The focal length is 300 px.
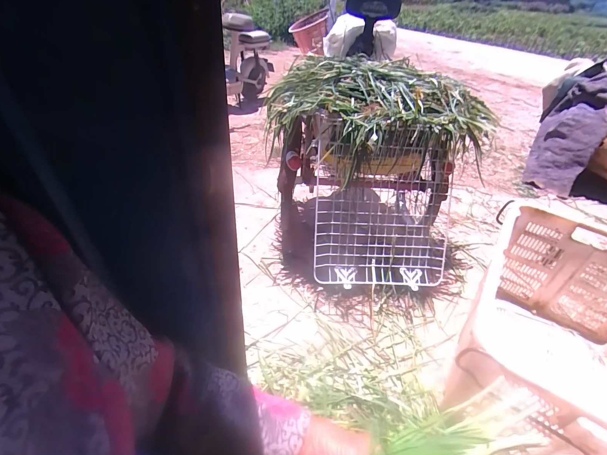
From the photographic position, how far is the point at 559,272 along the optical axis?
1043 mm

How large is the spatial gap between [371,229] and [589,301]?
0.818m

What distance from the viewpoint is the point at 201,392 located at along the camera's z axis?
1.193 ft

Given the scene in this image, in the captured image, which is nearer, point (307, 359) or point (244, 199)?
point (307, 359)

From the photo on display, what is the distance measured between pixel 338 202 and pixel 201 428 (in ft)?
2.377

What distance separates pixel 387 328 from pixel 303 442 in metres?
0.710

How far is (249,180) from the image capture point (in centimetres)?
166.8

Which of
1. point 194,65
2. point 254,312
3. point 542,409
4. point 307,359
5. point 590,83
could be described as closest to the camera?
point 194,65

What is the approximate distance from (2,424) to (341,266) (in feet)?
2.958

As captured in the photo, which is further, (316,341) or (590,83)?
(590,83)

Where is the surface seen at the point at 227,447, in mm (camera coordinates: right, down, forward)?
(-88, 254, 360)

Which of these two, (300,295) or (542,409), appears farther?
(300,295)

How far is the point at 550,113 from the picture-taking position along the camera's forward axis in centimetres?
213.1

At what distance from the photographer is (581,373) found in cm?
93.1

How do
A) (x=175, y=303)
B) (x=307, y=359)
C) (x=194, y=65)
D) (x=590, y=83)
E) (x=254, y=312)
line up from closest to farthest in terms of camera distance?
(x=194, y=65) → (x=175, y=303) → (x=307, y=359) → (x=254, y=312) → (x=590, y=83)

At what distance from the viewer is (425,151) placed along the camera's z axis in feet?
3.185

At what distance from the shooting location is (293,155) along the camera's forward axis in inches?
38.79

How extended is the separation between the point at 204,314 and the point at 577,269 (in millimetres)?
1205

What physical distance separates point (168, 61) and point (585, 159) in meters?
2.467

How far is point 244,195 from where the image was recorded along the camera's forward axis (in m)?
1.532

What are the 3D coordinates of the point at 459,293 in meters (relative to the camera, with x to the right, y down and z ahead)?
(0.602, 0.253, 1.176)

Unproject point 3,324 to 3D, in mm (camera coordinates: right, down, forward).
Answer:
(-154, 50, 159)

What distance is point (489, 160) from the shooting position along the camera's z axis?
2.374 meters
